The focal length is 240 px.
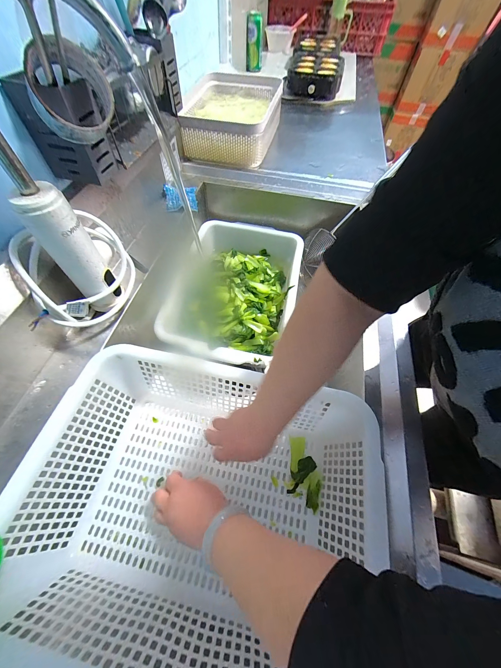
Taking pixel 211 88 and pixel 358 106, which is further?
pixel 358 106

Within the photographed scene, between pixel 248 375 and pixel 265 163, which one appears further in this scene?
pixel 265 163

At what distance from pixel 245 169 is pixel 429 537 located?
87.6cm

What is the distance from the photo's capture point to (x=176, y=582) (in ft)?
1.133

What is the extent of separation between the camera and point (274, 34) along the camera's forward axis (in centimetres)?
182.9

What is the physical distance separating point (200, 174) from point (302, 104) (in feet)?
2.514

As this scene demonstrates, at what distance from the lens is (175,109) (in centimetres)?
59.2

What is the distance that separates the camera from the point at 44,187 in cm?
28.9

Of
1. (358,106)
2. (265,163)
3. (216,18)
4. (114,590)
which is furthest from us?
(358,106)

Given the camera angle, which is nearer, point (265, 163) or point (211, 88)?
point (265, 163)

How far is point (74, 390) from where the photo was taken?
36.4 centimetres

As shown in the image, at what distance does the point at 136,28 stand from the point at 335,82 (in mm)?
929

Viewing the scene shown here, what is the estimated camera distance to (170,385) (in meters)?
0.433

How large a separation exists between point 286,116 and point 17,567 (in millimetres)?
1488

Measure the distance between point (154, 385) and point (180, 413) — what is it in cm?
7.6

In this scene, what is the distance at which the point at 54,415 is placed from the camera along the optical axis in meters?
0.344

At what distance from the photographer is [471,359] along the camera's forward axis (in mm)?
210

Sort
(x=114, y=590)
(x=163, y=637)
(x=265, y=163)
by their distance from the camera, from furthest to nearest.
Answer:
(x=265, y=163), (x=114, y=590), (x=163, y=637)

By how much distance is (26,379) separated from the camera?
36.7 cm

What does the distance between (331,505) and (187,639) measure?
23.2cm

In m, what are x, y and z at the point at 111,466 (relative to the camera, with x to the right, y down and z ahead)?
(-0.237, 0.226, 0.417)

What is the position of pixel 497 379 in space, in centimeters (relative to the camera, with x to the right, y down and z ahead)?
(19.6, 3.6, 19.5)

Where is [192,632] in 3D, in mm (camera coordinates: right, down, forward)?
(-70, 356, 291)
